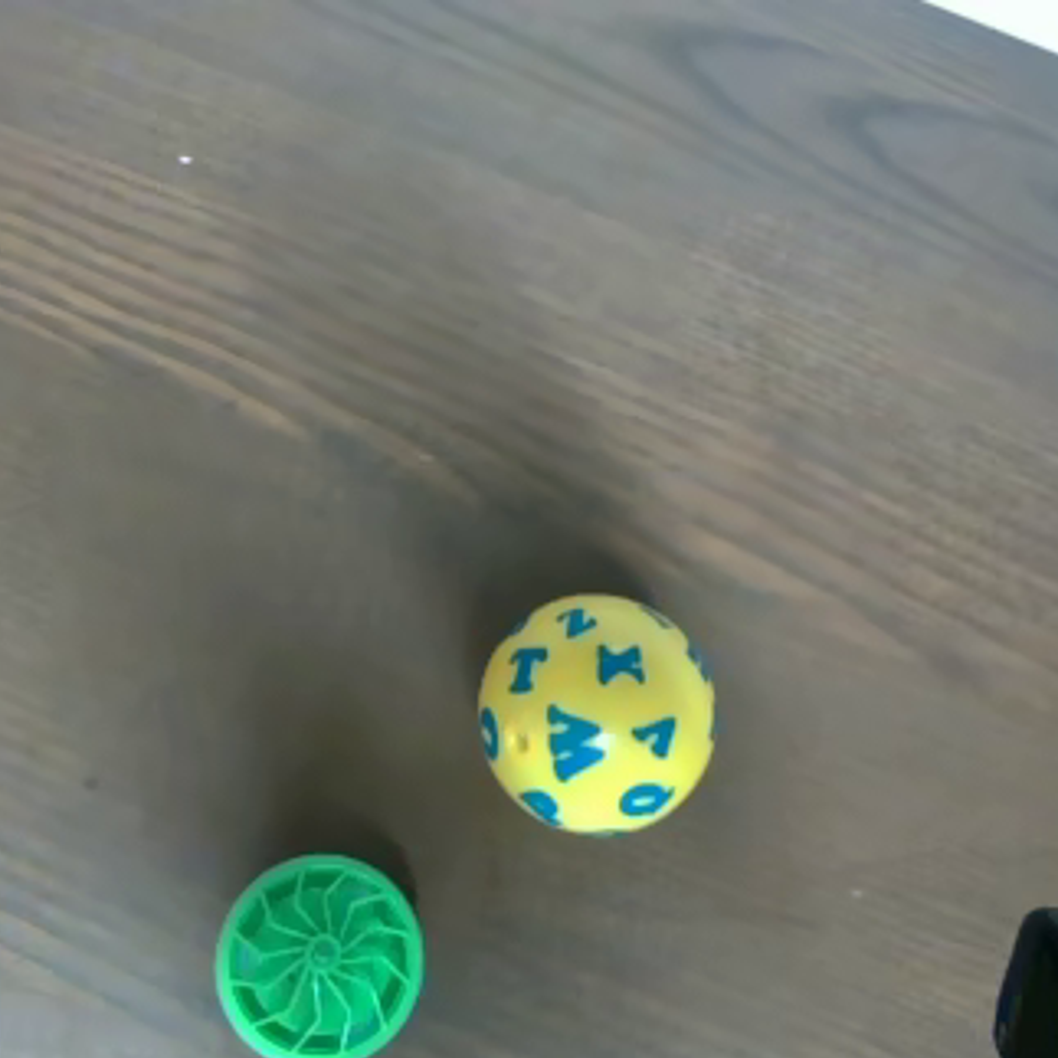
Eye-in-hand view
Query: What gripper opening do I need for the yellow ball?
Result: approximately 6.0 centimetres
